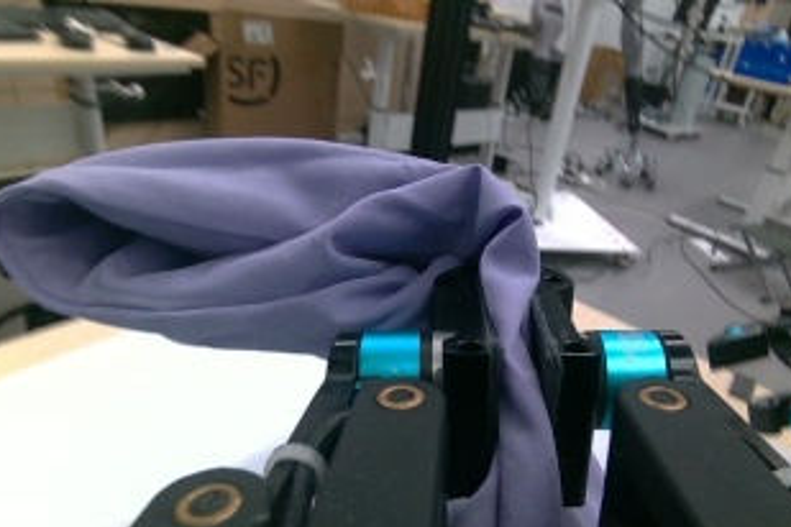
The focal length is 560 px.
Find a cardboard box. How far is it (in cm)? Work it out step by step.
Pixel: (272, 67)
Endpoints: (207, 72), (338, 80)
Span in the image = sqrt((338 - 207)^2 + (80 - 72)^2) = 131 px
Physical span ≈ 55.0 cm
Distance = focal length * physical span / span in the image = 560 * 55.0 / 131 = 235.1 cm
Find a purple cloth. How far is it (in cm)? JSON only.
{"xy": [264, 244], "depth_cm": 11.2}
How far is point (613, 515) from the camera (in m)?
0.077
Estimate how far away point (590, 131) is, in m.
4.081
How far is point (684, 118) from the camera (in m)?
4.604
